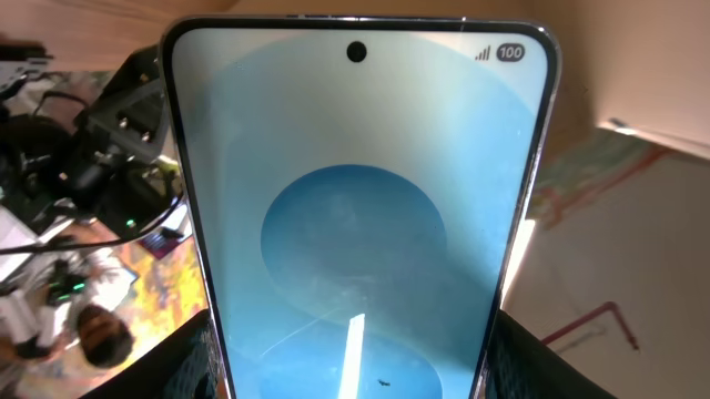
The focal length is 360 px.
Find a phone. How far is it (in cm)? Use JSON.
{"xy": [358, 122], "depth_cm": 7.2}
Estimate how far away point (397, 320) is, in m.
0.09
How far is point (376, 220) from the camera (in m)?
0.08
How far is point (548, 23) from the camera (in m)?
0.73
